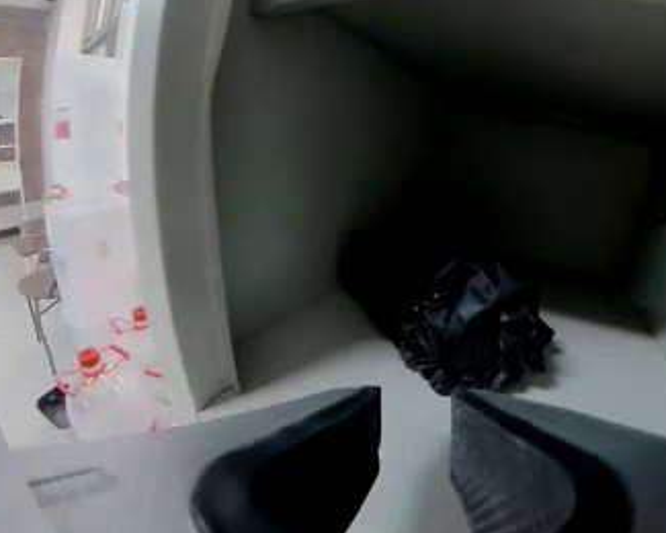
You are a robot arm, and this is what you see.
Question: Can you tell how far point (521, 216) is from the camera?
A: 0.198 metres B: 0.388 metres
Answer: B

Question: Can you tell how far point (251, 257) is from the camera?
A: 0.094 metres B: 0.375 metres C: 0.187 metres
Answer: C

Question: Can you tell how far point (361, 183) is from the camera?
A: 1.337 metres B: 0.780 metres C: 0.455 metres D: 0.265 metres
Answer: D

